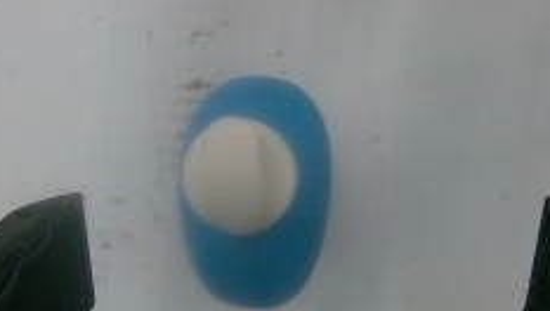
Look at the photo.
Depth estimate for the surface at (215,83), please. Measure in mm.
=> 341 mm
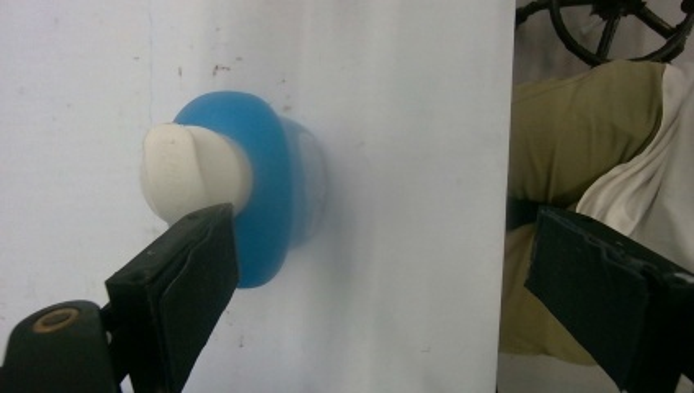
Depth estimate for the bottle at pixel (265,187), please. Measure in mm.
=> 129 mm
